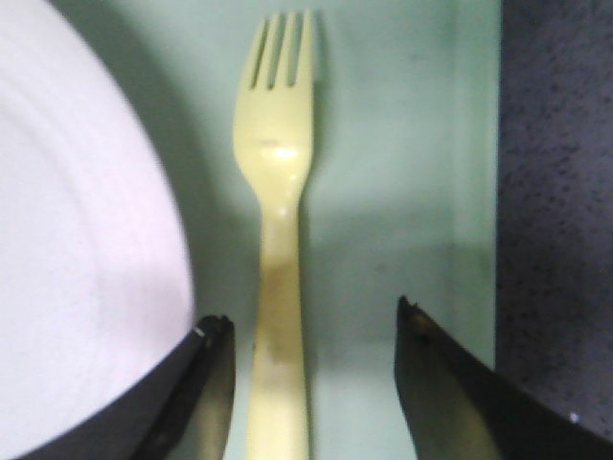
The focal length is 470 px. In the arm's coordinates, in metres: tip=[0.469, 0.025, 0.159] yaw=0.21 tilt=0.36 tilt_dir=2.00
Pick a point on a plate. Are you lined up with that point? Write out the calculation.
Plate: at (97, 307)
Going straight down, the gripper lands at: (324, 315)
Error right in the image ~ -0.076 m
Error up in the image ~ 0.004 m
Image right, in the arm's axes = (cos(yaw), sin(yaw)) = (cos(0.21), sin(0.21)) = (0.978, 0.208)
Image up, in the arm's axes = (-sin(yaw), cos(yaw)) = (-0.208, 0.978)
Move = error right * image right + error up * image up = -0.076 * (0.978, 0.208) + 0.004 * (-0.208, 0.978) = (-0.075, -0.012) m
Target = tip + move = (0.469, 0.025) + (-0.075, -0.012) = (0.394, 0.013) m
Distance to move = sqrt((-0.075)**2 + (-0.012)**2) = 0.076 m
Lined up (within 0.02 m)? 0.076 >= 0.02, so no
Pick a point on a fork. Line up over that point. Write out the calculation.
Fork: at (273, 114)
Going straight down, the gripper lands at: (324, 315)
Error right in the image ~ -0.013 m
Error up in the image ~ 0.064 m
Image right, in the arm's axes = (cos(yaw), sin(yaw)) = (cos(0.21), sin(0.21)) = (0.978, 0.208)
Image up, in the arm's axes = (-sin(yaw), cos(yaw)) = (-0.208, 0.978)
Move = error right * image right + error up * image up = -0.013 * (0.978, 0.208) + 0.064 * (-0.208, 0.978) = (-0.026, 0.060) m
Target = tip + move = (0.469, 0.025) + (-0.026, 0.060) = (0.443, 0.085) m
Distance to move = sqrt((-0.026)**2 + 0.060**2) = 0.065 m
Lined up before moving (within 0.02 m)? 0.065 >= 0.02, so no
